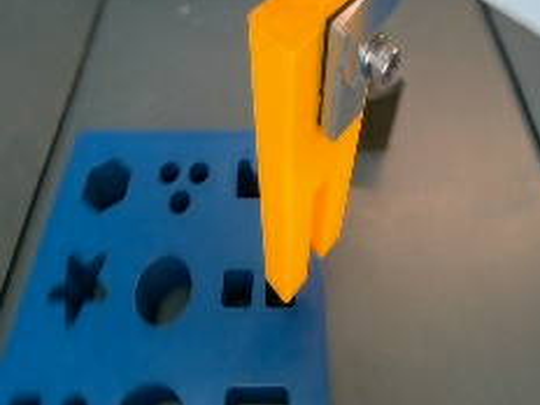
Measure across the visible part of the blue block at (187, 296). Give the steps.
True span ~ 22.6 cm
Endpoints: (24, 296), (322, 296)
Span in the image = 322 - 24 = 298 px
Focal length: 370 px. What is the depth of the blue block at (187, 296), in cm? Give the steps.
Distance = focal length * true span / span in the image = 370 * 22.6 / 298 = 28.1 cm
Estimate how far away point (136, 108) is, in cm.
42.6
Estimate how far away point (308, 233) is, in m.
0.19
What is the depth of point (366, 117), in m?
0.37
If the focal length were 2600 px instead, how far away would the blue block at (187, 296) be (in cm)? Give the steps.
Distance = focal length * true span / span in the image = 2600 * 22.6 / 298 = 197.2 cm
